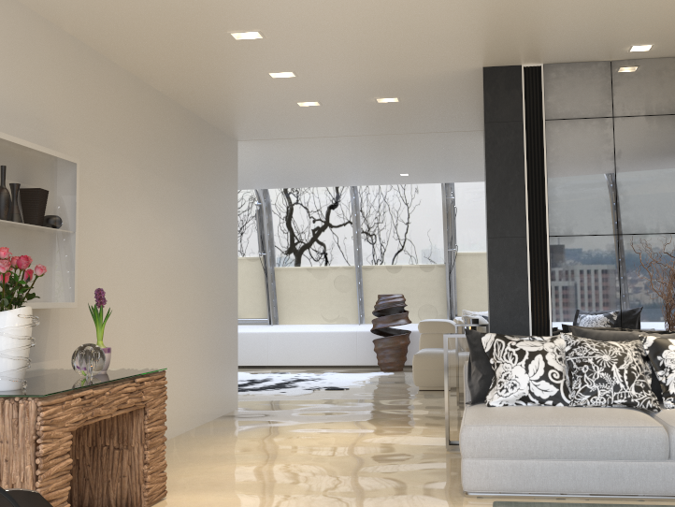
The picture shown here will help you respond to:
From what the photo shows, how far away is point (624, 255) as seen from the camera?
19.7 ft

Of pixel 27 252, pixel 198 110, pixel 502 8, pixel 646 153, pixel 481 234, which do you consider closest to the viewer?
pixel 27 252

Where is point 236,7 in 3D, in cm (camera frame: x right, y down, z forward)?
(-60, -148, 496)

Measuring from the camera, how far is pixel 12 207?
14.7ft

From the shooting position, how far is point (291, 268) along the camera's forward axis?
47.4ft

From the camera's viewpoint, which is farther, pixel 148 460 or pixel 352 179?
pixel 352 179

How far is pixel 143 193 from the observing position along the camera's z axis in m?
6.59

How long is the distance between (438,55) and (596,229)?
173 centimetres

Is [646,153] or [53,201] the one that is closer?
[53,201]

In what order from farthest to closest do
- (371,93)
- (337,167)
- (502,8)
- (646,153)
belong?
(337,167)
(371,93)
(646,153)
(502,8)

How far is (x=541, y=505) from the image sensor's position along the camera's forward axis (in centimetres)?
452

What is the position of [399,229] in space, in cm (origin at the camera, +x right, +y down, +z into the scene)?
(106, -41, 1405)

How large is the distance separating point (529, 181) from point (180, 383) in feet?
11.4

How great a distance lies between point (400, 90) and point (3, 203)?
3611 mm

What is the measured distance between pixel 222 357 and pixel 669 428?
4.90 m

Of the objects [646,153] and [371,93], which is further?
[371,93]

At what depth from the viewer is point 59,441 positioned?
373 cm

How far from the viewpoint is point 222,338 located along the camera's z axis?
8.50m

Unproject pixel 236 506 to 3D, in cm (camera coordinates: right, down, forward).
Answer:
(-56, 141, 469)

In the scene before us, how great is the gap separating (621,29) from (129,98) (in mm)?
3610

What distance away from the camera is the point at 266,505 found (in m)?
4.70

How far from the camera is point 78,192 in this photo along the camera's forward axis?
5.18m

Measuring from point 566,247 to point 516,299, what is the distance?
0.53 meters
